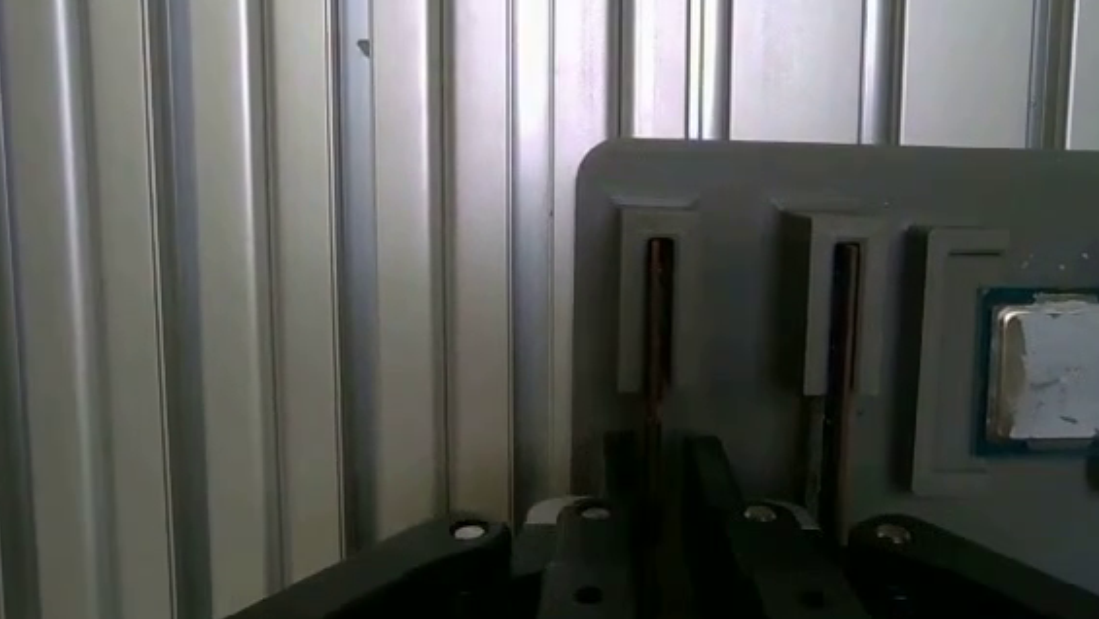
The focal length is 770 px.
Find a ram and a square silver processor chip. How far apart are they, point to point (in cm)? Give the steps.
Ram: at (658, 322), depth ~ 14.6 cm
Square silver processor chip: at (1066, 368), depth ~ 16.0 cm
Difference in the image plane ~ 8.8 cm
Depth difference = 16.0 - 14.6 = 1.4 cm
Total distance = sqrt(difference in the image plane**2 + depth difference**2) = sqrt(8.8**2 + 1.4**2) = 8.9 cm
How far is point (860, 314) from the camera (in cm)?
14.8
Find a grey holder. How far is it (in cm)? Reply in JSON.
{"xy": [761, 191], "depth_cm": 16.4}
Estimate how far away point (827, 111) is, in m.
0.173
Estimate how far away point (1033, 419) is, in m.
0.161
